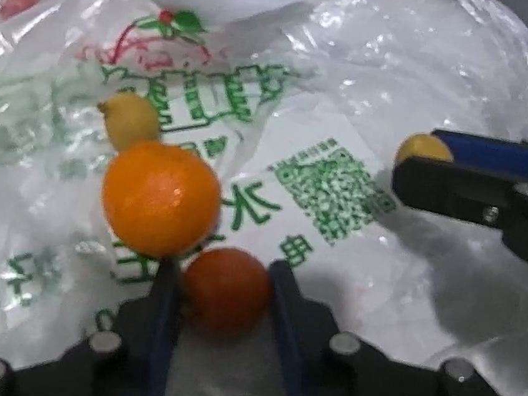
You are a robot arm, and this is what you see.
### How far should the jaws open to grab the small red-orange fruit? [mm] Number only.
25

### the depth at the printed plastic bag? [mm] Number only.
154

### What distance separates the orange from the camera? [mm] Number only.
112

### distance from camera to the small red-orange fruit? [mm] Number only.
102

